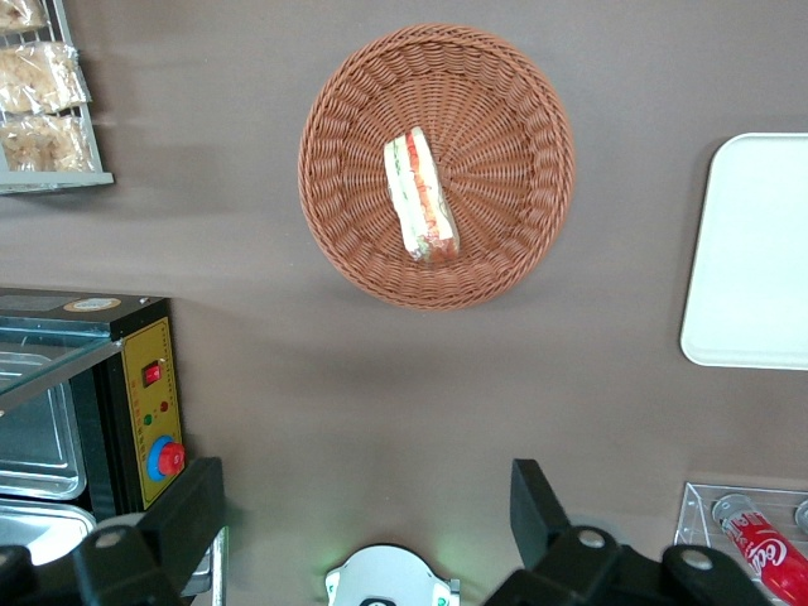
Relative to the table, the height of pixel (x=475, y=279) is 3.3 cm.
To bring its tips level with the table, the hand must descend 45.4 cm.
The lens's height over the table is 59.4 cm.
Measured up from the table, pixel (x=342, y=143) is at 1.7 cm.
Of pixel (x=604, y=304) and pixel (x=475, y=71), pixel (x=604, y=304) is lower.
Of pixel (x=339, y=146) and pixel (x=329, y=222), pixel (x=339, y=146) is lower.
